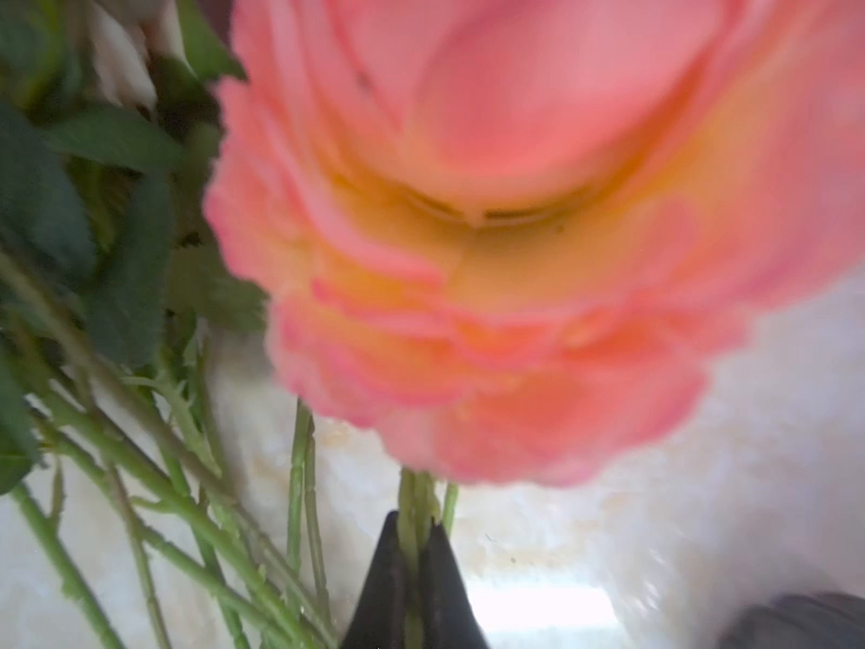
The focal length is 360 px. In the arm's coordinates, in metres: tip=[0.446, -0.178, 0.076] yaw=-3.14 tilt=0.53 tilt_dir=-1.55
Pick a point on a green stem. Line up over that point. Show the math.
Green stem: pixel (75, 589)
Spot straight below the gripper: (409, 455)
Offset right in the picture ≈ -0.126 m
Offset up in the picture ≈ -0.039 m
Picture right, in the arm's axes = (cos(yaw), sin(yaw)) = (cos(-3.14), sin(-3.14)) = (-1.000, -0.002)
Picture up, in the arm's axes = (-sin(yaw), cos(yaw)) = (0.002, -1.000)
Move = offset right × picture right + offset up × picture up = -0.126 × (-1.000, -0.002) + (-0.039) × (0.002, -1.000) = (0.126, 0.039) m
Target = tip + move = (0.446, -0.178) + (0.126, 0.039) = (0.572, -0.139) m
Length of the move = √(0.126² + 0.039²) = 0.132 m
Lined up before the move (within 0.02 m)? 0.132 ≥ 0.02, so no
